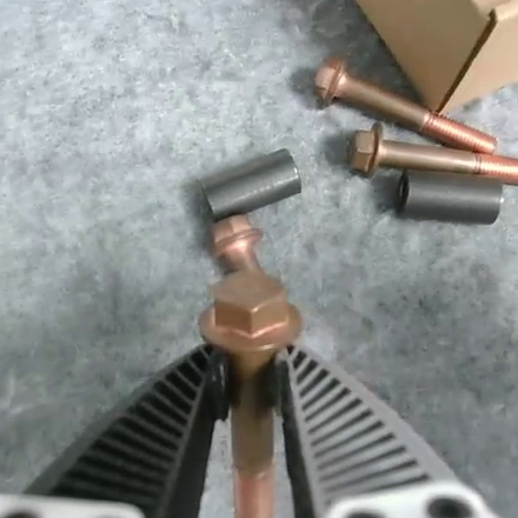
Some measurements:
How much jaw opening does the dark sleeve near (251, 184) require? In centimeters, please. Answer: 1.8 centimeters wide.
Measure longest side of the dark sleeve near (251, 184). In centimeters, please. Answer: Around 3.5 centimeters, longest side.
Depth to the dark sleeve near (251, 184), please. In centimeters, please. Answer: Estimated at 18.9 centimeters.
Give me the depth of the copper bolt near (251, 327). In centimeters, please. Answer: It's about 10.7 centimeters away.
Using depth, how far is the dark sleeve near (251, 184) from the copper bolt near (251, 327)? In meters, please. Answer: They're about 0.092 meters apart.
